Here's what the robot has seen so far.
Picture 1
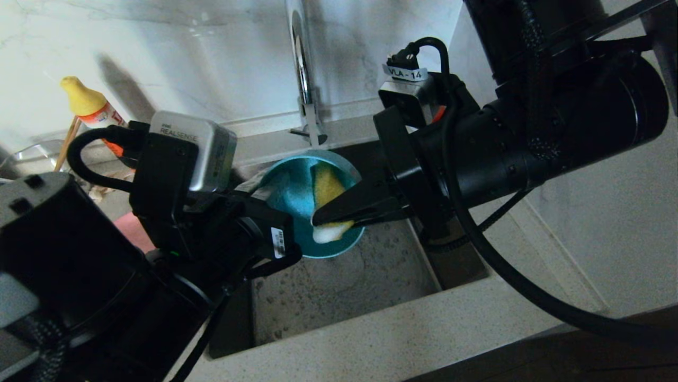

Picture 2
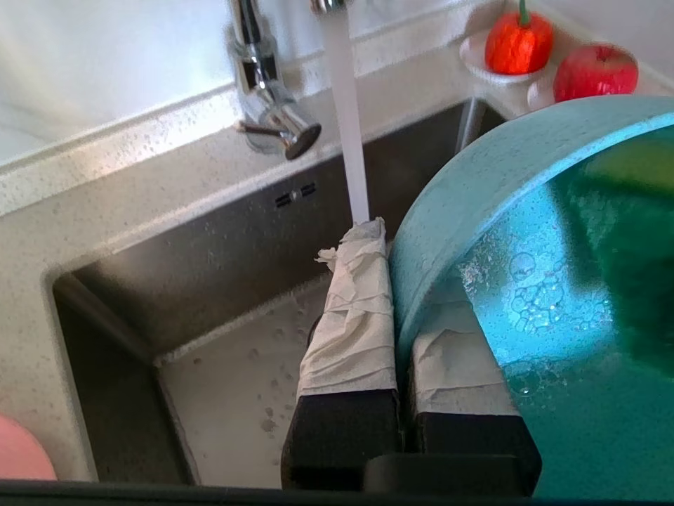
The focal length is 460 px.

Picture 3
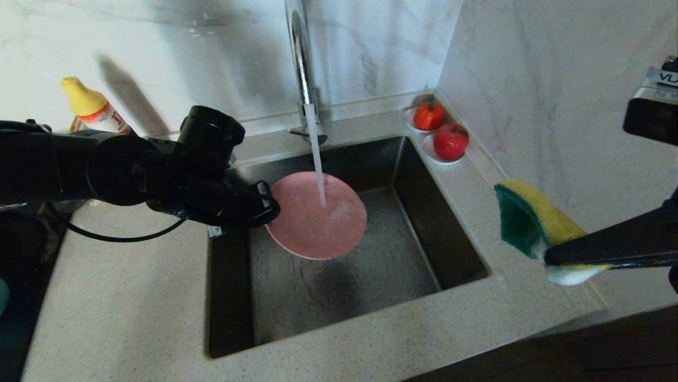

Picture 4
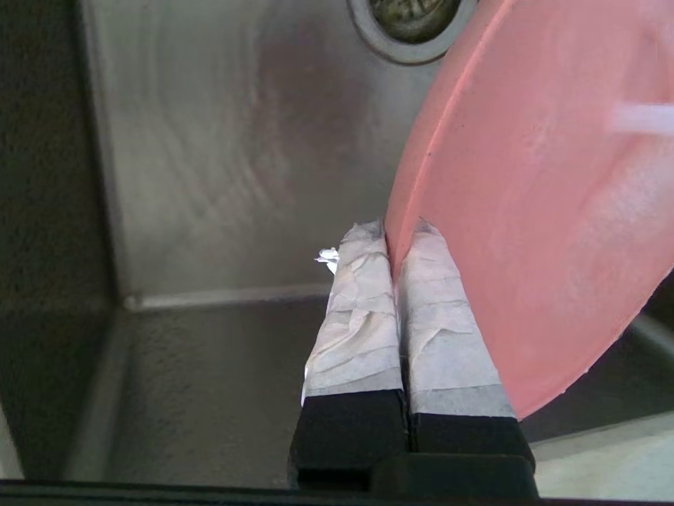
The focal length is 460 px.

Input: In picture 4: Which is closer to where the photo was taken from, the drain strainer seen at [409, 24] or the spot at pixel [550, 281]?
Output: I'd say the spot at pixel [550, 281].
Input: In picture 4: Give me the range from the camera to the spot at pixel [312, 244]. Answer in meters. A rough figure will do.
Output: The camera is 0.43 m from the spot at pixel [312, 244].
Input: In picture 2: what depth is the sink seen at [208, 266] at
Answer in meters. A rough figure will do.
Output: Looks like 0.52 m.
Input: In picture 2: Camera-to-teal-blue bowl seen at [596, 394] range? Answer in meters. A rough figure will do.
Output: The depth is 0.15 m.
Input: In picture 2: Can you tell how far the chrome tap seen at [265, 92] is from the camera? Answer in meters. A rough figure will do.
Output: Roughly 0.42 m from the viewpoint.
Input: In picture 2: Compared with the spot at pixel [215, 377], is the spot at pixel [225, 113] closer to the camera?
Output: yes
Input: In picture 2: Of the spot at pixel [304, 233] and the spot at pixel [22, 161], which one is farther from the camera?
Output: The spot at pixel [304, 233] sits farther back.
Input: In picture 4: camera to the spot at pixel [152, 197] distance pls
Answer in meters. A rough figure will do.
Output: Somewhere near 0.36 m.
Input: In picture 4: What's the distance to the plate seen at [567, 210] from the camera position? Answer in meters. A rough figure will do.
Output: Close to 0.18 m.
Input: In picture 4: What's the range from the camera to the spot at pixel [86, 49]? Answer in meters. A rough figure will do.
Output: 0.31 m from the camera.
